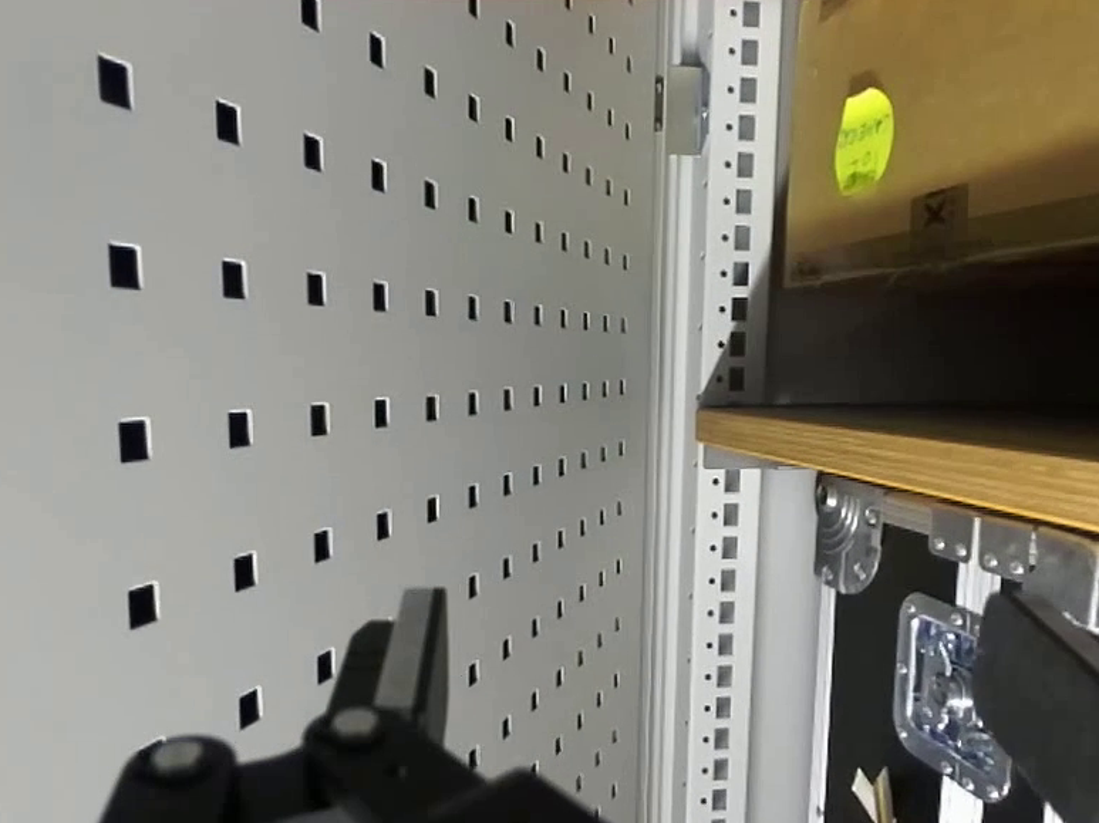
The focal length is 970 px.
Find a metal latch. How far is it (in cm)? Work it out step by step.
Location: (941, 690)
Endpoints: (920, 593), (965, 792)
Span in pixels = √((965 - 920)² + (792 - 593)²) = 204 px
Real span ≈ 11.8 cm
Depth = focal length · real span / span in pixels = 970 · 11.8 / 204 = 56.1 cm
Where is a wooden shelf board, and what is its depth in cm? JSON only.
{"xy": [1044, 461], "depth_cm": 35.9}
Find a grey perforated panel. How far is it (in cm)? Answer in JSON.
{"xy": [331, 350], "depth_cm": 29.2}
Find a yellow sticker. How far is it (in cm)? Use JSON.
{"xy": [865, 144], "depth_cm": 59.0}
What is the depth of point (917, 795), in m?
0.604
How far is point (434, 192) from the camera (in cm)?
35.1
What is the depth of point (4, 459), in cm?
18.4
